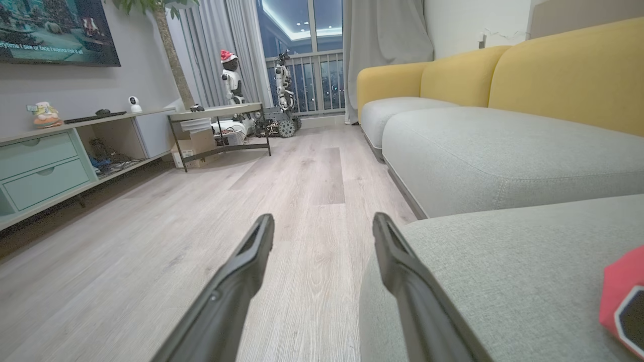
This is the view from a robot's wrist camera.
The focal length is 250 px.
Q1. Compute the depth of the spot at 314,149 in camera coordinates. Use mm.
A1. 2347 millimetres

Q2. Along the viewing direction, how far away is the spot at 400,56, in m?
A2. 3.013 metres

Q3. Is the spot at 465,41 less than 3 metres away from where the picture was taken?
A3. yep

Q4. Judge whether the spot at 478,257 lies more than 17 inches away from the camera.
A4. nope

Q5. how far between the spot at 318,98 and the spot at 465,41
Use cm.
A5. 199.4 centimetres

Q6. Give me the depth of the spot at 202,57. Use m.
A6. 3.104 metres

